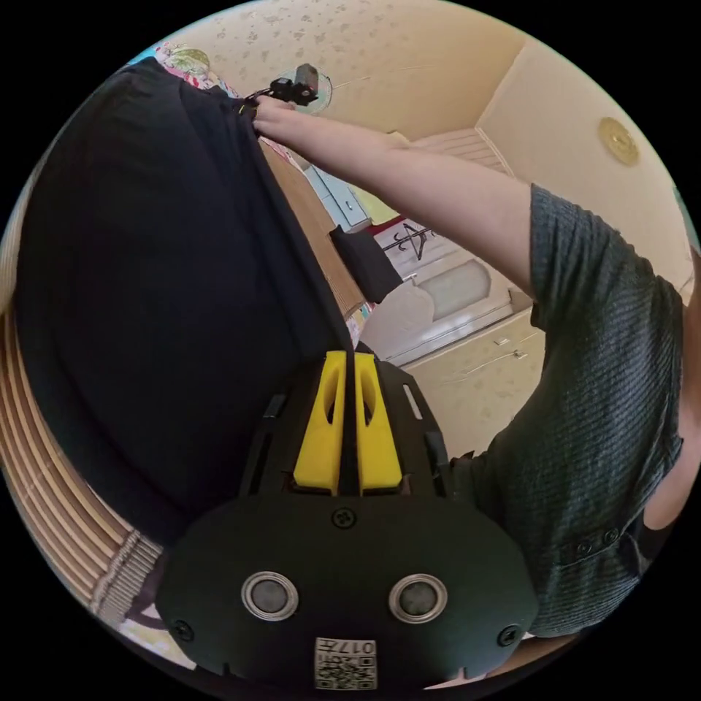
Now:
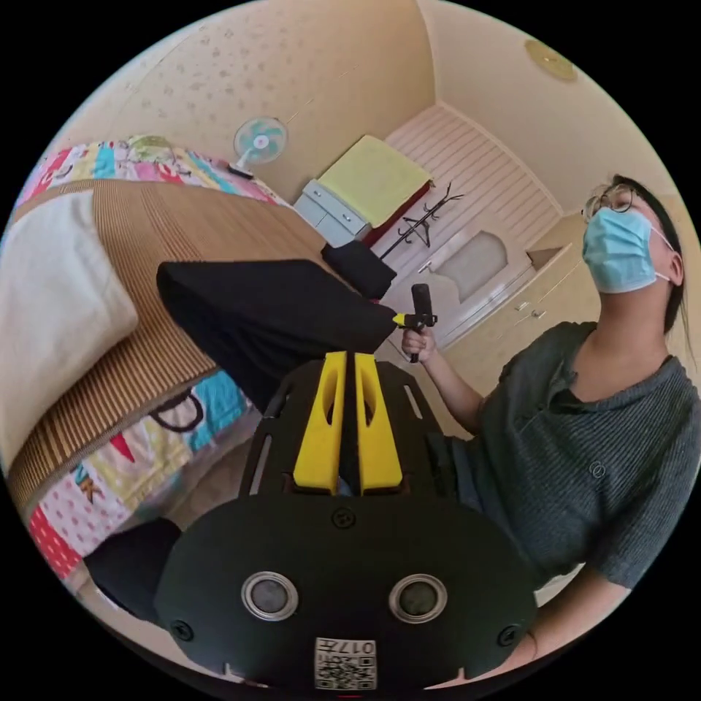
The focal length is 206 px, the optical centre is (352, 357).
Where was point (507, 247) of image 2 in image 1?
[492, 281]
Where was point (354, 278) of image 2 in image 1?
[360, 275]
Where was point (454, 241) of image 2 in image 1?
[445, 261]
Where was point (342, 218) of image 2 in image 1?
[344, 205]
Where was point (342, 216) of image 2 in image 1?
[345, 203]
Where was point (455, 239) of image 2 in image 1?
[446, 260]
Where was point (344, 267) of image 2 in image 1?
[354, 256]
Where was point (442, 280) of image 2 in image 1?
[422, 295]
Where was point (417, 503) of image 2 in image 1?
on the gripper
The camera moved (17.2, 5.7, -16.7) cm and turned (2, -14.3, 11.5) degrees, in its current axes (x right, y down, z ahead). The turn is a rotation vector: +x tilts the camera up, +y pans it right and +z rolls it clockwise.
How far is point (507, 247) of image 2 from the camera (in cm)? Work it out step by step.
Match in image 1: (492, 281)
Lens distortion: too large to triangulate
Depth ≈ 208.6 cm
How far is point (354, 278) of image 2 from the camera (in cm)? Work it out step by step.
Match in image 1: (360, 275)
Lens distortion: small
Without the rotation = (360, 275) rotated by (-2, 14.3, -11.5) degrees = (396, 276)
Shift in x = 396 − 354 = 42 px
Pixels from centre = 396 − 352 = 44 px
Depth = (focal length × move right − pixels from centre × move ahead) ÷ shift = (206 × 17.2 − 44 × (-16.7)) ÷ 42 = (3543.2 − (-734.8)) ÷ 42 = 4278 ÷ 42 = 101.9 cm
